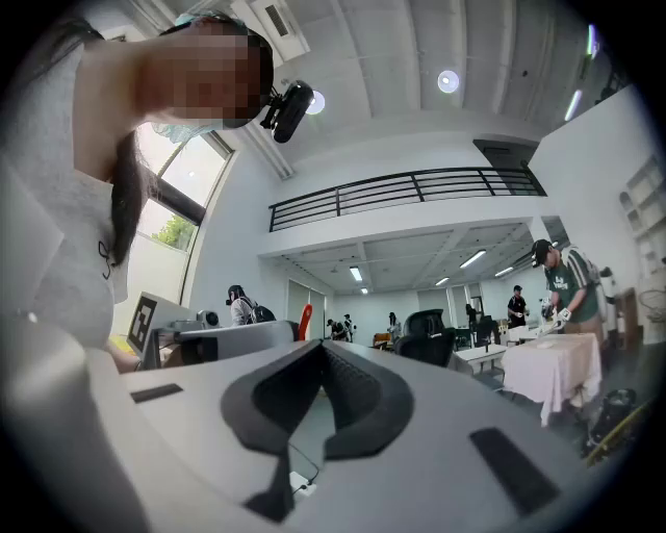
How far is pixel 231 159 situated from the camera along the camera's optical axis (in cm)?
258.6

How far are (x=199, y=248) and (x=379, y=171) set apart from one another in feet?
11.591

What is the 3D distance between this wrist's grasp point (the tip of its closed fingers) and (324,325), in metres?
6.029

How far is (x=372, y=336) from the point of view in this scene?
4868 millimetres

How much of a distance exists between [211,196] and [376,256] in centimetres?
363.4

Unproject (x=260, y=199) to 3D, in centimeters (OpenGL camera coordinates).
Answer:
(-151.9, 152.2, -324.3)

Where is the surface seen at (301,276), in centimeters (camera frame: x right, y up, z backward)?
(-80.9, -29.5, -470.7)

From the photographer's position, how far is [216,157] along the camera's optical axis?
2.465 meters

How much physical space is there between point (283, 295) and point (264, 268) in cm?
92.8

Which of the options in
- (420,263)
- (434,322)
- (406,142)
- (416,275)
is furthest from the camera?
(416,275)

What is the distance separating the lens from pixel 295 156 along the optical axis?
363.1 centimetres

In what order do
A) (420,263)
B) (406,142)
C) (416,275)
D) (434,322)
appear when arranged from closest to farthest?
(434,322), (406,142), (420,263), (416,275)

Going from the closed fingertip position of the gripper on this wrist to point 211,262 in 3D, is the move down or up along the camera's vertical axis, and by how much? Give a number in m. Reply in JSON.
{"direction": "up", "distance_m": 0.112}

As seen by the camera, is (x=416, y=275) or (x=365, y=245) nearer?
(x=365, y=245)

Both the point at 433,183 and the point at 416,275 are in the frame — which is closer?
the point at 433,183

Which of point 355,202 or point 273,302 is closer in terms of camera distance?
point 355,202

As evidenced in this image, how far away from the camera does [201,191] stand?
7.275 ft

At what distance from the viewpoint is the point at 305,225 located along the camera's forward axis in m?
2.819

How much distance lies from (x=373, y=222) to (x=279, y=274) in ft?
8.307

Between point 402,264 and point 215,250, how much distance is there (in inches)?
160.65

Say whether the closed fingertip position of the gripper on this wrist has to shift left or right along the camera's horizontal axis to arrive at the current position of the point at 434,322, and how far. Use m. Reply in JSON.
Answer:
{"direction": "right", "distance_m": 0.697}

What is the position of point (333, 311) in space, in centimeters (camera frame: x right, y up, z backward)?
(19.8, -162.8, -554.1)

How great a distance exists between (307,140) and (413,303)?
560.5 centimetres

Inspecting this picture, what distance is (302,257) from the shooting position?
149.81 inches

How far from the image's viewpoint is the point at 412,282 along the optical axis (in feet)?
16.092

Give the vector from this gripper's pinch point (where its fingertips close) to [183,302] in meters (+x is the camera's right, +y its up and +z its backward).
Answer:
(-2.009, -0.447, -1.610)

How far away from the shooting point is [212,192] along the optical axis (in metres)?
2.317
